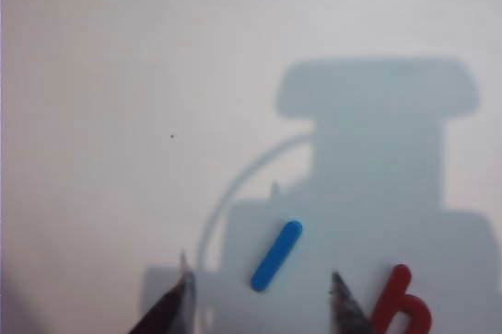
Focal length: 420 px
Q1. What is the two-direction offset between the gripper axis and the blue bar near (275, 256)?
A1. 2 millimeters left / 58 millimeters down

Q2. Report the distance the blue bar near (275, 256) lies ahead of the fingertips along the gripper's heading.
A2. ~57 millimeters

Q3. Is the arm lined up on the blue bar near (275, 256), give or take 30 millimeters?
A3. no

